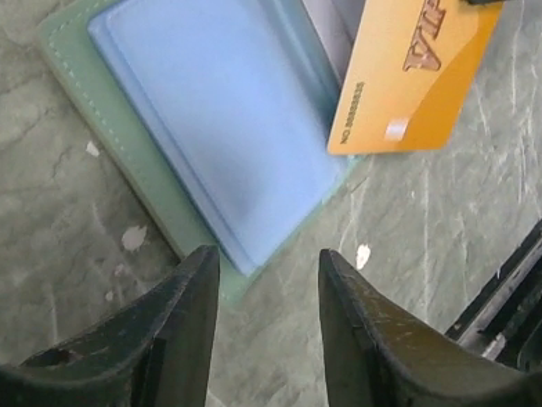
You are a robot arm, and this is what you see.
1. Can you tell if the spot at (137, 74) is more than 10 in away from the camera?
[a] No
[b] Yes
a
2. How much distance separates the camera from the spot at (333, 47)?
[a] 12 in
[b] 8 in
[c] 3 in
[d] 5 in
b
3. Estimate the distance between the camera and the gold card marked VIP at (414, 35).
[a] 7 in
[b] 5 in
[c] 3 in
a
